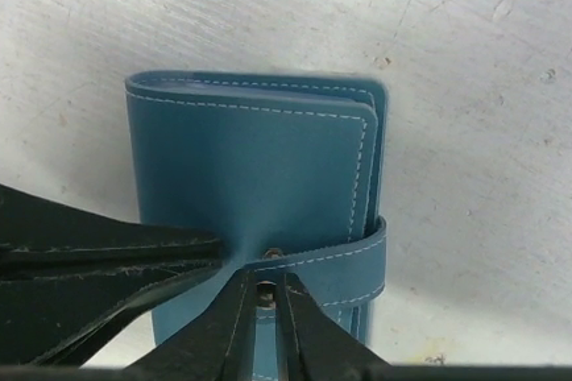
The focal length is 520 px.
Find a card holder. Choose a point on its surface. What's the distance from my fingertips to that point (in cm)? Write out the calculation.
Where the fingertips would meet: pixel (265, 281), depth ≈ 14.9 cm
Card holder: pixel (265, 161), depth ≈ 14.7 cm
Forward = object depth − fingertip depth = 14.7 − 14.9 = -0.2 cm
Right of the fingertips ≈ 0.0 cm
Down from the fingertips ≈ -3.4 cm
Straight-line distance = √(forward² + right² + down²) = √((-0.2)² + 0.0² + (-3.4)²) = 3.4 cm
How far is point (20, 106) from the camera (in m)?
0.18
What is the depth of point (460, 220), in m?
0.16
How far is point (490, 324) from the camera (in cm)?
17.1
